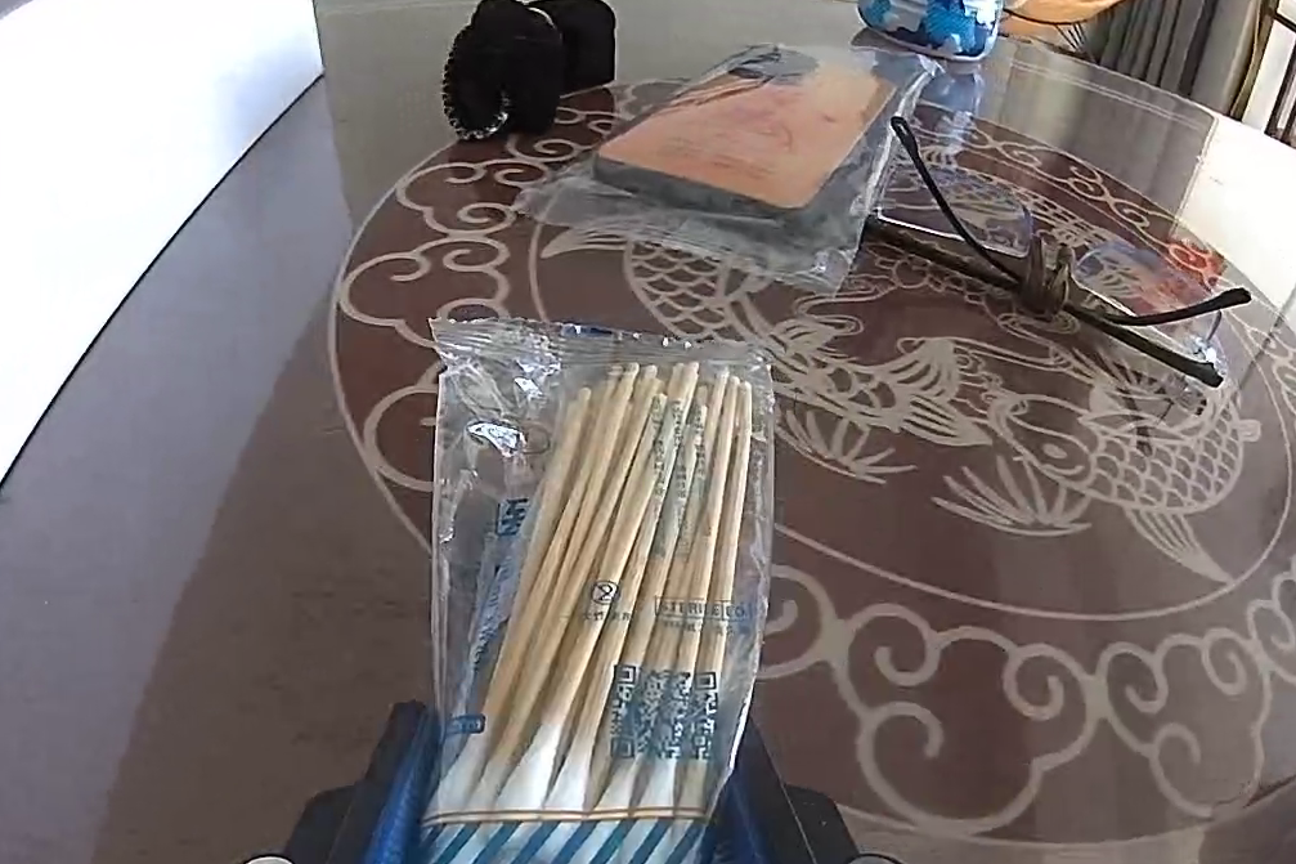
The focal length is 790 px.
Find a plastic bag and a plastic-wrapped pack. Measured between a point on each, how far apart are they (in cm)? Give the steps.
Plastic bag: at (762, 164), depth ≈ 22.9 cm
Plastic-wrapped pack: at (605, 471), depth ≈ 12.2 cm
Gap across the image ≈ 12.2 cm
Depth gap = 22.9 - 12.2 = 10.7 cm
Straight-line distance = √(gap across the image² + depth gap²) = √(12.2² + 10.7²) = 16.2 cm
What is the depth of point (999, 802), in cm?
11.9
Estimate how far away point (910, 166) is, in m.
0.263
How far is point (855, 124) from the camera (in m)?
0.255
